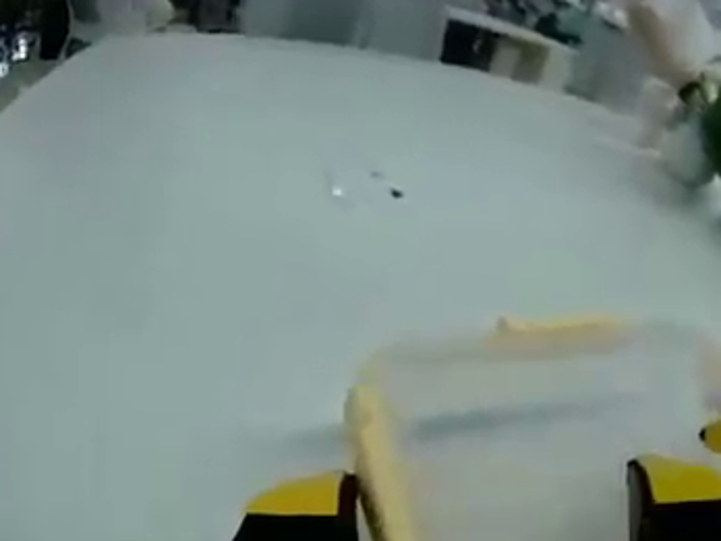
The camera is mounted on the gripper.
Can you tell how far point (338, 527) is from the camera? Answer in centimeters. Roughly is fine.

8 centimeters, roughly.

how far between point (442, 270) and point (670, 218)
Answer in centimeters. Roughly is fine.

That's roughly 38 centimeters.

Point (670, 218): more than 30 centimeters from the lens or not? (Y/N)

Y

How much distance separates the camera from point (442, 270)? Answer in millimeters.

That's 295 millimeters.

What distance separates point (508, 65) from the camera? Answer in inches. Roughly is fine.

That's 122 inches.

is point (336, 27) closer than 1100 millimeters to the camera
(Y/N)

Y

